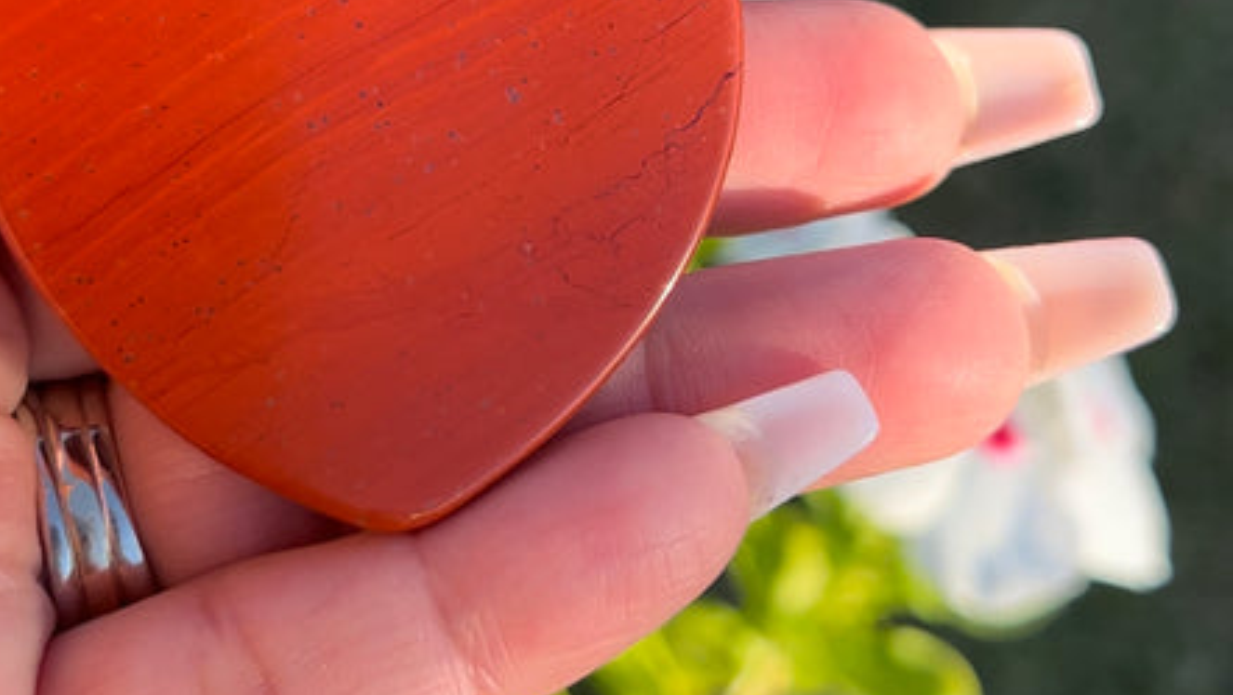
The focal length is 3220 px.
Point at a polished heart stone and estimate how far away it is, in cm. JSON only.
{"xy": [355, 104], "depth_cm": 22.4}
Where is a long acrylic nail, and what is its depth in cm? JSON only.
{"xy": [1089, 297], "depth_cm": 23.9}
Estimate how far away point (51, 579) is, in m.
0.218
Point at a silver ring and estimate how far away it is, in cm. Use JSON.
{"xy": [82, 503], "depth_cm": 22.2}
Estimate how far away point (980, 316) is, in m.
0.227
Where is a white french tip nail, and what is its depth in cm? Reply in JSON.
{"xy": [796, 434], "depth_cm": 21.7}
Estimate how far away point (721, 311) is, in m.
0.230
